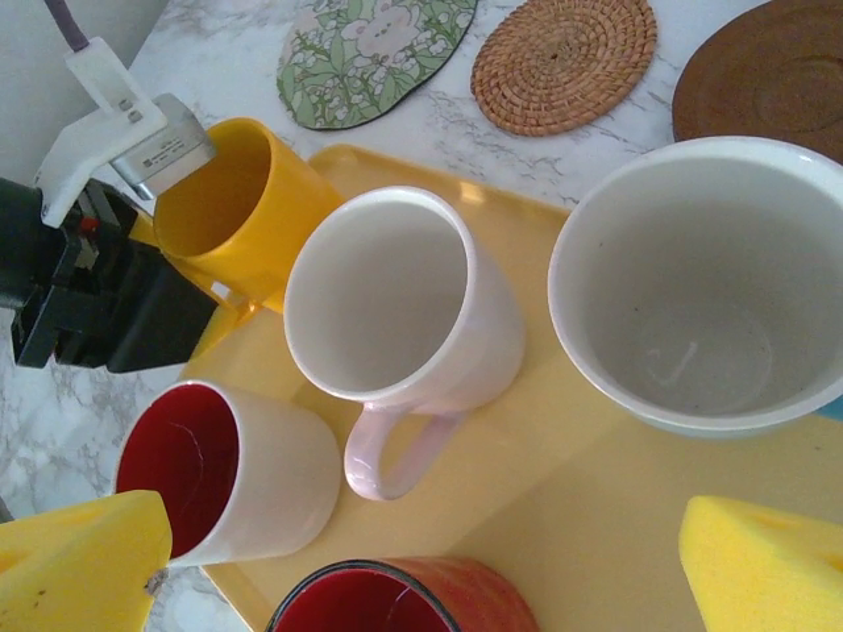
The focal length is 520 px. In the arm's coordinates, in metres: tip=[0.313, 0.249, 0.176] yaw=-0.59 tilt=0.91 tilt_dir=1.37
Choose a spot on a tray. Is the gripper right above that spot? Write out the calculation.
Tray: pixel (593, 474)
Where the gripper would land: (584, 527)
Error right in the picture ≈ 0.006 m
Error up in the picture ≈ 0.022 m
Picture right, in the arm's axes = (cos(yaw), sin(yaw)) = (cos(-0.59), sin(-0.59)) = (0.831, -0.556)
Picture up, in the arm's axes = (-sin(yaw), cos(yaw)) = (0.556, 0.831)
Move = error right · picture right + error up · picture up = 0.006 · (0.831, -0.556) + 0.022 · (0.556, 0.831) = (0.017, 0.015) m
New position = tip + move = (0.313, 0.249) + (0.017, 0.015) = (0.330, 0.264) m
Length of the move = √(0.017² + 0.015²) = 0.023 m
Lined up (within 0.02 m)? 0.023 ≥ 0.02, so no
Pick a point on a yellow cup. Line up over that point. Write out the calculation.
Yellow cup: pixel (231, 198)
Where the gripper would land: (584, 527)
Error right in the picture ≈ -0.160 m
Error up in the picture ≈ 0.169 m
Picture right, in the arm's axes = (cos(yaw), sin(yaw)) = (cos(-0.59), sin(-0.59)) = (0.831, -0.556)
Picture up, in the arm's axes = (-sin(yaw), cos(yaw)) = (0.556, 0.831)
Move = error right · picture right + error up · picture up = -0.160 · (0.831, -0.556) + 0.169 · (0.556, 0.831) = (-0.039, 0.229) m
New position = tip + move = (0.313, 0.249) + (-0.039, 0.229) = (0.274, 0.478) m
Length of the move = √((-0.039)² + 0.229²) = 0.232 m
Lined up to begin with (within 0.02 m)? 0.232 ≥ 0.02, so no
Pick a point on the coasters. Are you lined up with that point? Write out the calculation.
Coasters: pixel (564, 63)
Where the gripper would land: (584, 527)
Error right in the picture ≈ 0.018 m (measured parallel to the ground, though from here the point appears left of the landing spot)
Error up in the picture ≈ 0.252 m
Picture right, in the arm's axes = (cos(yaw), sin(yaw)) = (cos(-0.59), sin(-0.59)) = (0.831, -0.556)
Picture up, in the arm's axes = (-sin(yaw), cos(yaw)) = (0.556, 0.831)
Move = error right · picture right + error up · picture up = 0.018 · (0.831, -0.556) + 0.252 · (0.556, 0.831) = (0.155, 0.199) m
New position = tip + move = (0.313, 0.249) + (0.155, 0.199) = (0.468, 0.448) m
Length of the move = √(0.155² + 0.199²) = 0.252 m
Lined up (within 0.02 m)? 0.252 ≥ 0.02, so no
